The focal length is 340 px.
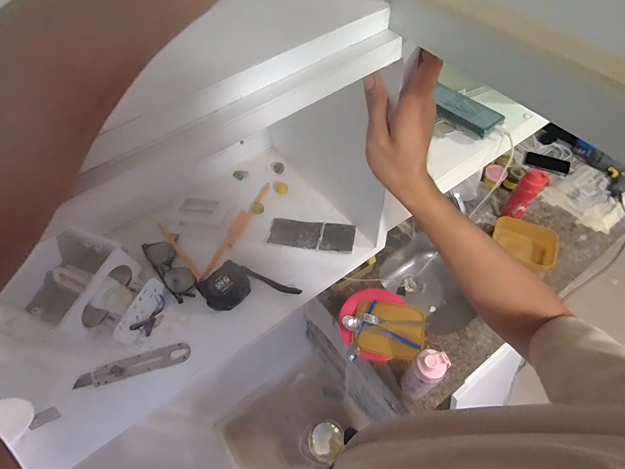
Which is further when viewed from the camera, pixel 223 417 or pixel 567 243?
pixel 223 417

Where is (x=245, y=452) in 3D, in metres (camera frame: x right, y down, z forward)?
(-0.343, 1.124, 1.737)

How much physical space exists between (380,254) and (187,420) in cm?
109.0

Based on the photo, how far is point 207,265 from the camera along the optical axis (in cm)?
57.0

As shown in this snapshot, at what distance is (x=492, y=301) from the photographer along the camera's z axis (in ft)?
1.361

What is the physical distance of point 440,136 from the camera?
0.644 meters

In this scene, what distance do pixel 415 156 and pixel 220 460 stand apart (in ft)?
5.500

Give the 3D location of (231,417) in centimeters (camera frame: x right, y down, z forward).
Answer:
(-41.6, 93.6, 172.6)

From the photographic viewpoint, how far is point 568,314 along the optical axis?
1.312 ft

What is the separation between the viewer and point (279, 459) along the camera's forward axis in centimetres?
172.4

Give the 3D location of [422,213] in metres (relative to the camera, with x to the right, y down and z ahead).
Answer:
(0.125, -0.024, 0.384)

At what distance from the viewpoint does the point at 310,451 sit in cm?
161.1

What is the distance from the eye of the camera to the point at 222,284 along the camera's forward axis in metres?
0.515

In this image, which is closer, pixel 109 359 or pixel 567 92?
pixel 567 92

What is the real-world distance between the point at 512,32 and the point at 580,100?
5.8 cm

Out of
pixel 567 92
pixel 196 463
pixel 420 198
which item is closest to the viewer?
pixel 567 92

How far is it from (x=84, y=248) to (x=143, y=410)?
1.013 metres

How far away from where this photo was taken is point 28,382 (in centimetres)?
47.5

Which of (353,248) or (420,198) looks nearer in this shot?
(420,198)

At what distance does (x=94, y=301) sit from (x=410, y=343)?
813 mm

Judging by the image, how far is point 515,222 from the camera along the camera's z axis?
1.247m

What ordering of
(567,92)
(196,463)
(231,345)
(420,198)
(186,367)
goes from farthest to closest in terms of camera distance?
(231,345)
(186,367)
(196,463)
(420,198)
(567,92)

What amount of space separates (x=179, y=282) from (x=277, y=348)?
158.1 centimetres
